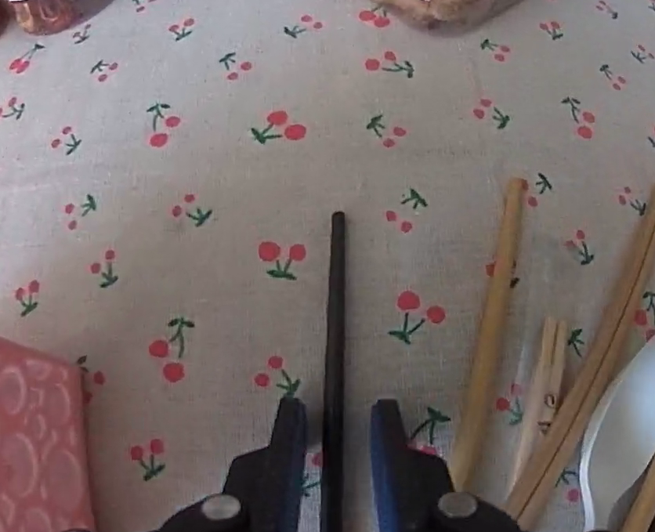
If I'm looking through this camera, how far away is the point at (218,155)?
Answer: It's about 14.8 centimetres away.
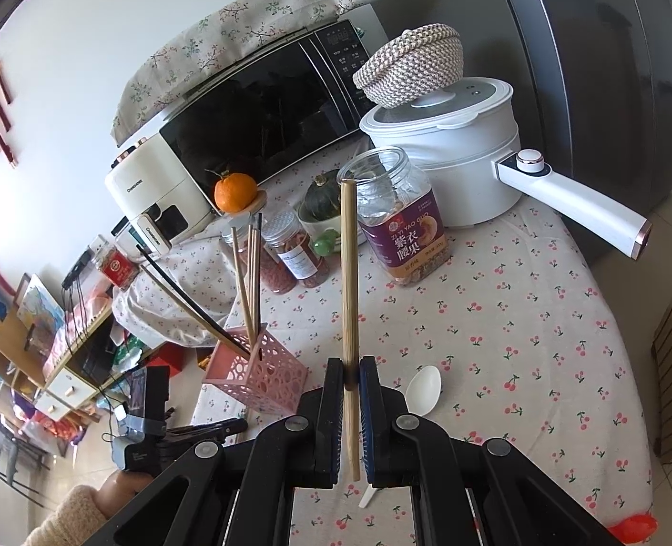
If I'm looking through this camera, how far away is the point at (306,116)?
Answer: It's about 53.6 centimetres away.
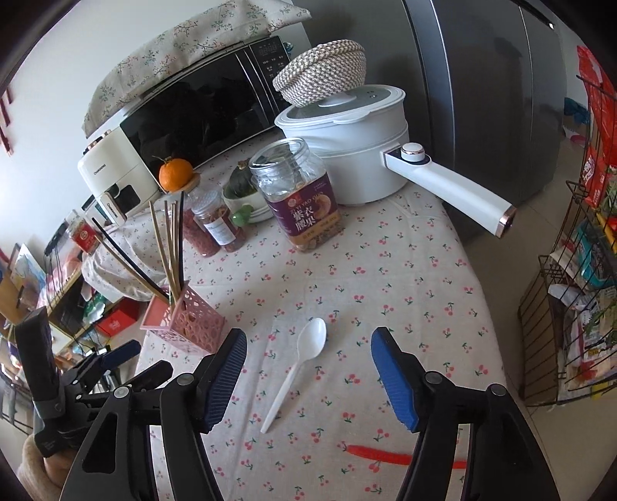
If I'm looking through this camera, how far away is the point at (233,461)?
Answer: It's about 21.4 centimetres away.
